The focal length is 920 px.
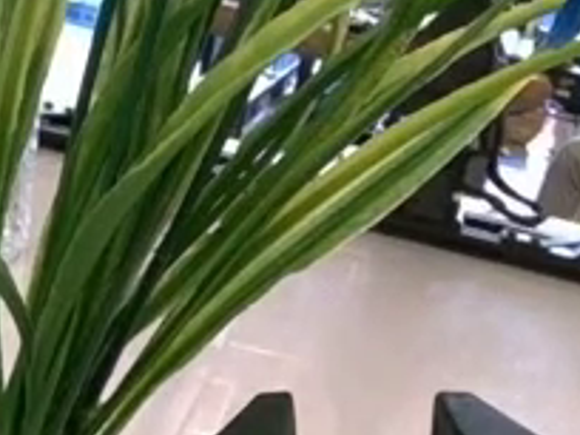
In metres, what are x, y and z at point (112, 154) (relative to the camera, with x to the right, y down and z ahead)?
(-0.026, -0.009, 0.133)

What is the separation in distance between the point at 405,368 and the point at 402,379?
0.054ft

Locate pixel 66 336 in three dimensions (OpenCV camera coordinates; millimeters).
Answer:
(-35, 19, 143)

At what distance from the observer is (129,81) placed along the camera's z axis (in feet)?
0.425

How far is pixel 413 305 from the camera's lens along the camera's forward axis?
2.116 ft

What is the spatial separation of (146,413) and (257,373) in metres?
0.080

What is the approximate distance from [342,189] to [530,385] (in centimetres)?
44.5

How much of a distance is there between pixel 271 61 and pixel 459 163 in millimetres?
668

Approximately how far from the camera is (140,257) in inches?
5.58

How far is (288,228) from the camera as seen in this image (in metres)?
0.148

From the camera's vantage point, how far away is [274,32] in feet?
0.402

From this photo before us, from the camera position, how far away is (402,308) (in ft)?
2.087

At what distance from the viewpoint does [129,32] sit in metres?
0.134

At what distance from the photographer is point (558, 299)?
0.704 meters

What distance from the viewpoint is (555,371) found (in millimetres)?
586

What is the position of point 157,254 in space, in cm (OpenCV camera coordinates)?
(-2.1, 0.6, 14.3)
